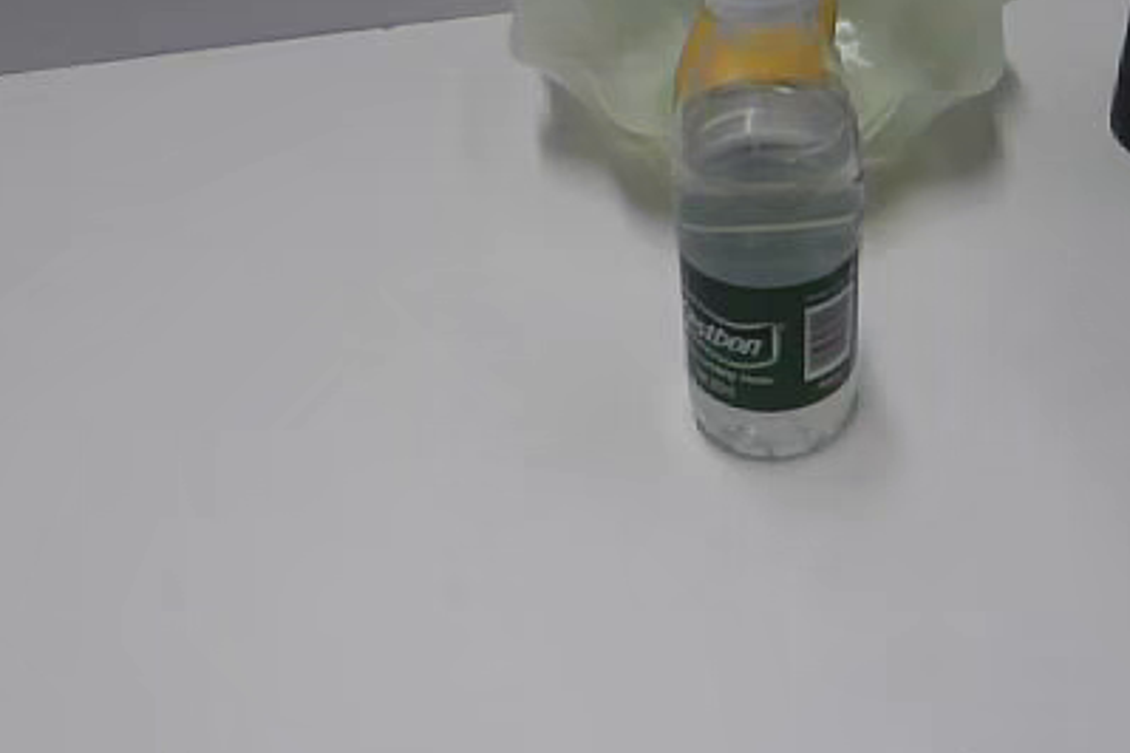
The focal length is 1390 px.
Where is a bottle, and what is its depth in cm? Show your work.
Location: (771, 157)
Edges: (678, 185), (862, 185)
Apparent size = 862 − 678 = 184 px
Physical size ≈ 5.5 cm
Depth = focal length × physical size ÷ apparent size = 1390 × 5.5 ÷ 184 = 41.5 cm
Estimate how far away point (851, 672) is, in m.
0.42
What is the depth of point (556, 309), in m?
0.54
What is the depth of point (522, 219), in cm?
57.5
